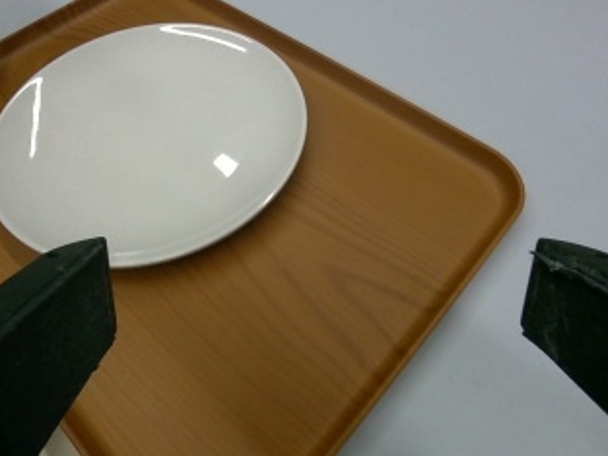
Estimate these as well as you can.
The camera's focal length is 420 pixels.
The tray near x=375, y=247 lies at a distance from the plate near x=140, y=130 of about 0.174 m.
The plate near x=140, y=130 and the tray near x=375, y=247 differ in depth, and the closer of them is the tray.
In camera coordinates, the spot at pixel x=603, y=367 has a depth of 0.074 m.
